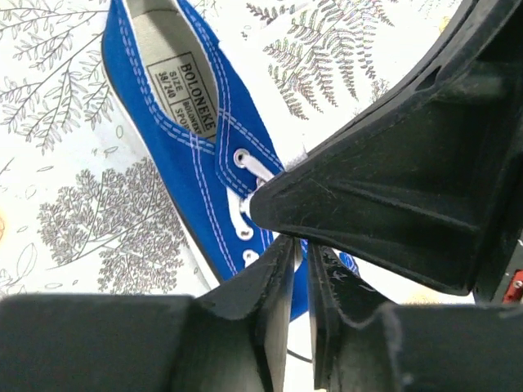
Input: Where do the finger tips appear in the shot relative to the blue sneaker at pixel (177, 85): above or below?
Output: In the shot, the finger tips are below the blue sneaker at pixel (177, 85).
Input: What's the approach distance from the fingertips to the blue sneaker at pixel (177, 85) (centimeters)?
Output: Close to 10.3 cm.
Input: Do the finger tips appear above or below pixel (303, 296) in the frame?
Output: The finger tips appear above pixel (303, 296) in the frame.
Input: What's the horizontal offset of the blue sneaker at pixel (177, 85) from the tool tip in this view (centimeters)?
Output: It's 7.2 cm left.
